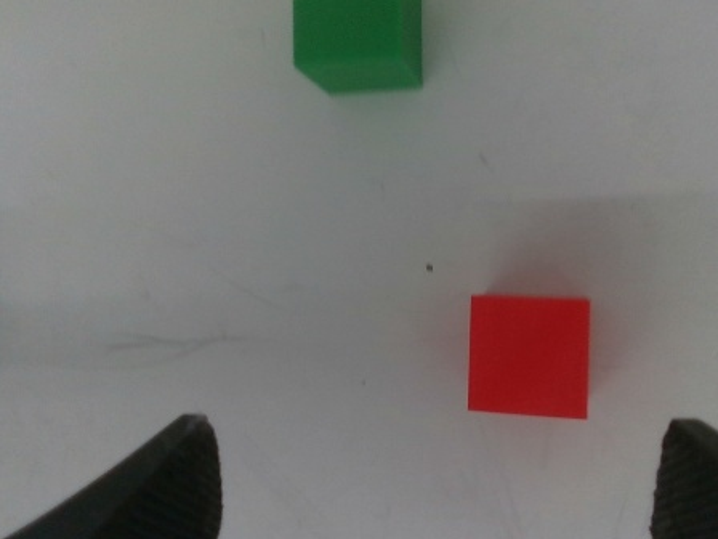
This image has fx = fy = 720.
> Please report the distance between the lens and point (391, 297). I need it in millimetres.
~366 millimetres
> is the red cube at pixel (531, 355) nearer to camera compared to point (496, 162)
Yes
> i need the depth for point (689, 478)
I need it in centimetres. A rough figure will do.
~10 centimetres
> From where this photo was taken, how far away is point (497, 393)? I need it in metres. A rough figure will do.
~0.30 metres
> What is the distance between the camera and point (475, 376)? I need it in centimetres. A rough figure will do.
~30 centimetres
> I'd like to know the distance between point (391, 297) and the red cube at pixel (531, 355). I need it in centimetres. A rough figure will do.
~9 centimetres
